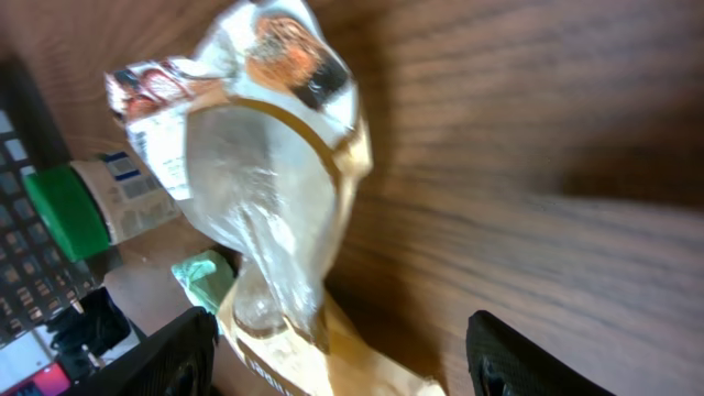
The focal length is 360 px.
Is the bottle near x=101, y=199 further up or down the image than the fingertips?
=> up
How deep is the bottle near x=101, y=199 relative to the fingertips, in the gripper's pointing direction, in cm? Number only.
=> 14.1
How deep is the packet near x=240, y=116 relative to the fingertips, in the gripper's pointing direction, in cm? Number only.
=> 5.7
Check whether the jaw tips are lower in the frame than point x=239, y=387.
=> no
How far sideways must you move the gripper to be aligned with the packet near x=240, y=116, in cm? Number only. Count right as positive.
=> -4.0
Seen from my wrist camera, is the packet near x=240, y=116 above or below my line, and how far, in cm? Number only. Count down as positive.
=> -4.4
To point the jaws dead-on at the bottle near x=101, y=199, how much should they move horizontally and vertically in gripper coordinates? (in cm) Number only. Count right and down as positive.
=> (-16.6, 2.9)
